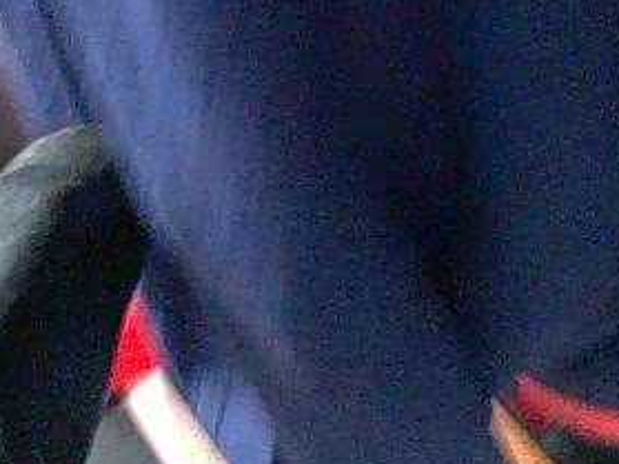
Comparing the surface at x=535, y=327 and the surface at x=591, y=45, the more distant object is the surface at x=535, y=327.
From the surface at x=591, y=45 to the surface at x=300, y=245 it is 3 cm.
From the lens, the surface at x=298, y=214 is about 7 cm away.
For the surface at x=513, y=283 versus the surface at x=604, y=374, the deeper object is the surface at x=604, y=374.
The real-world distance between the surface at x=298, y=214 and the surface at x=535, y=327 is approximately 3 cm.
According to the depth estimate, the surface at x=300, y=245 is 7 cm from the camera.
